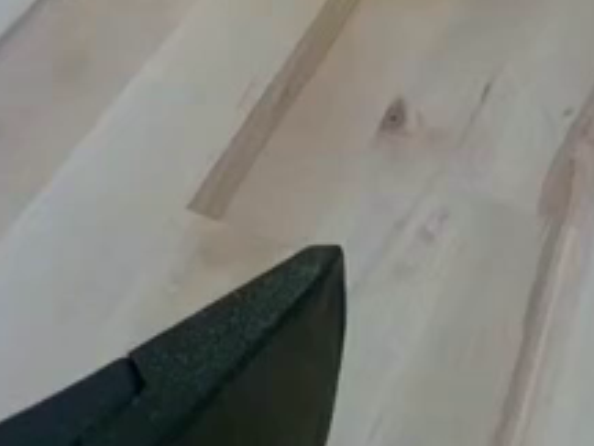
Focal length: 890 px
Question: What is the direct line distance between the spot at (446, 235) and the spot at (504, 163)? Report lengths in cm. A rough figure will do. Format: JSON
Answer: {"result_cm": 4}

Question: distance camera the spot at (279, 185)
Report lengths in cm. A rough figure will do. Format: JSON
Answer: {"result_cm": 31}

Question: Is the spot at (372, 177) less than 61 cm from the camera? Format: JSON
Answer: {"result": true}

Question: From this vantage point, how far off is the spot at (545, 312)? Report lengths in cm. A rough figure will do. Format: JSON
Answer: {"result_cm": 29}

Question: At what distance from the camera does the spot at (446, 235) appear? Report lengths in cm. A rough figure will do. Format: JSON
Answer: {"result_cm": 30}

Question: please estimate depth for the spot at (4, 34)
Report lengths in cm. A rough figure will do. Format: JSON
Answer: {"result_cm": 35}

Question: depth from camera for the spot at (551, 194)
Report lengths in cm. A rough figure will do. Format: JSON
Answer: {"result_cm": 31}

